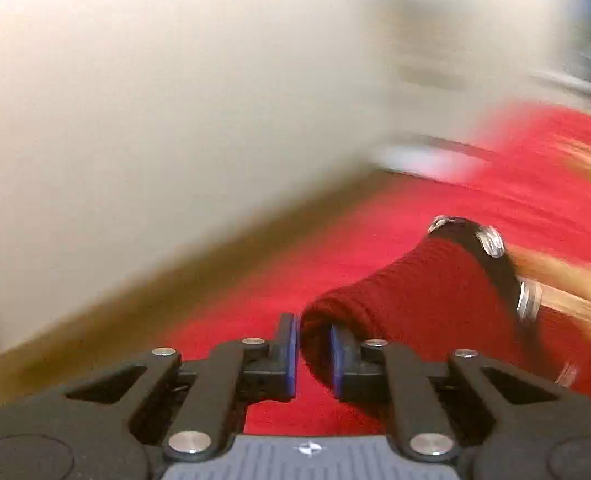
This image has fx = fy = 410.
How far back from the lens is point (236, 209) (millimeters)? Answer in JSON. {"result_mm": 1428}
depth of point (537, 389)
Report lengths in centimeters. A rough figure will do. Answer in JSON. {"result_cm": 7}
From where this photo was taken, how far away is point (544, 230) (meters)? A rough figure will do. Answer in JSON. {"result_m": 0.51}
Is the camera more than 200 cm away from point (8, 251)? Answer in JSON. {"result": false}
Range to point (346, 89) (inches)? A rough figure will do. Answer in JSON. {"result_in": 63}
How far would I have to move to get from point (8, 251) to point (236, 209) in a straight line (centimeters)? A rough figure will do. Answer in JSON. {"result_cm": 78}
